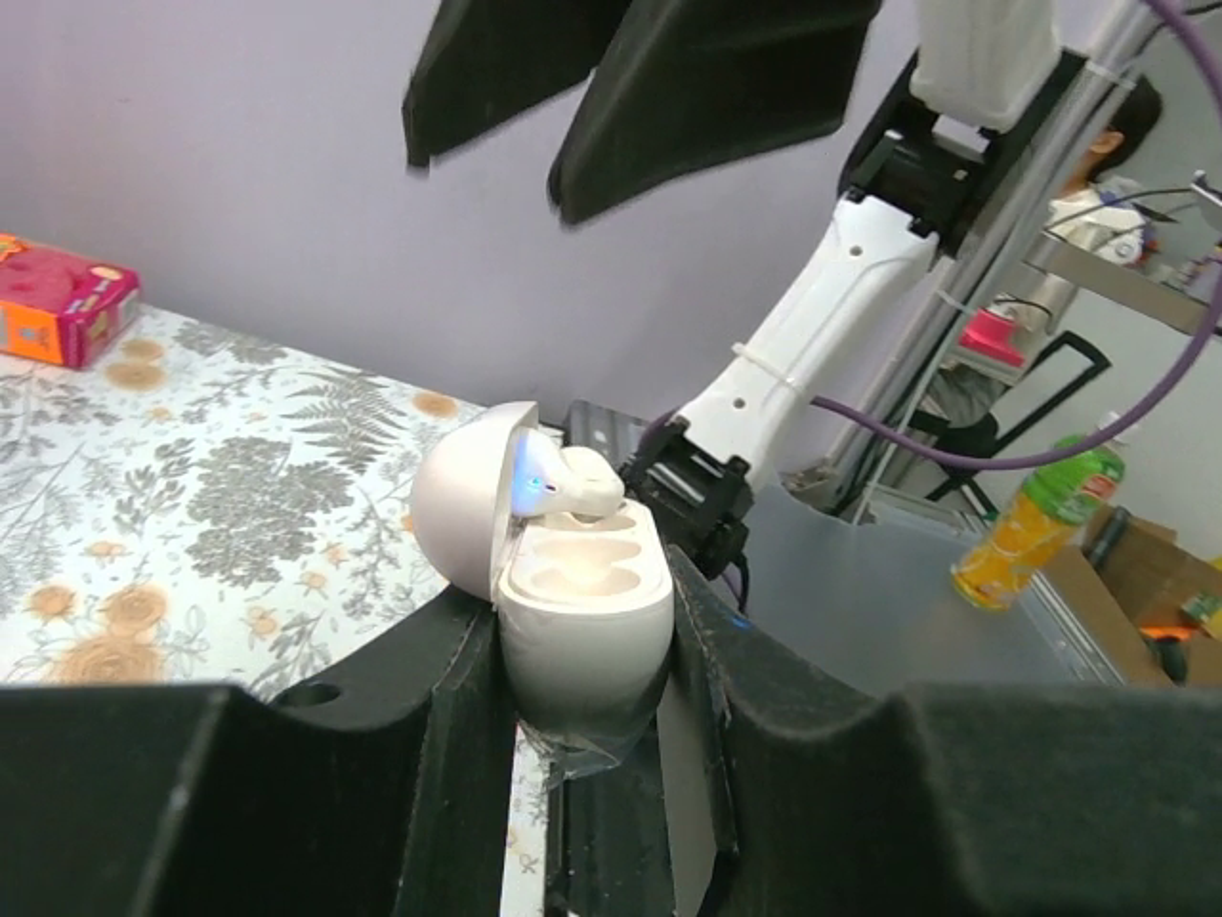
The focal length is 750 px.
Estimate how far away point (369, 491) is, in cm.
55.9
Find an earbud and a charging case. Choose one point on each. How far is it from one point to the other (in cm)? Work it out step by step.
Earbud: pixel (558, 478), depth ≈ 12.6 cm
Charging case: pixel (579, 591), depth ≈ 9.8 cm
Difference in the image plane ≈ 1.5 cm
Depth difference = 12.6 − 9.8 = 2.8 cm
Distance = √(difference in the image plane² + depth difference²) = √(1.5² + 2.8²) = 3.2 cm
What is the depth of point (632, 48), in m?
0.128
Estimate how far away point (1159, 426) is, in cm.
224.0
